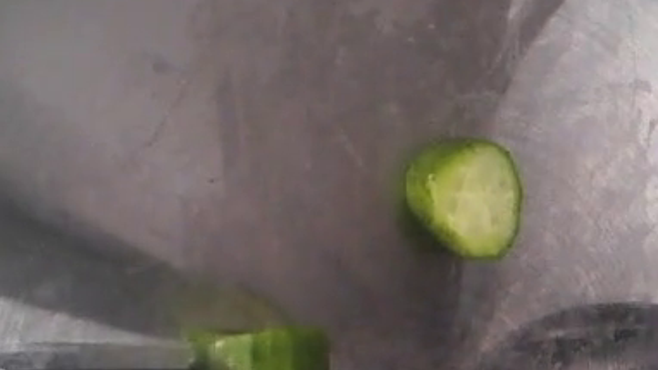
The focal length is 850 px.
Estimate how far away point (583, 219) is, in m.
0.18
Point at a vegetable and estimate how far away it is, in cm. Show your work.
Position in the image: (464, 191)
Endpoints: (463, 140), (463, 255)
Size in pixels = 255 - 140 = 115 px
True size ≈ 2.2 cm
Distance from the camera = focal length * true size / size in pixels = 850 * 2.2 / 115 = 16.3 cm
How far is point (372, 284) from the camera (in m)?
0.16
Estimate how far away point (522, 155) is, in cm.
17.5
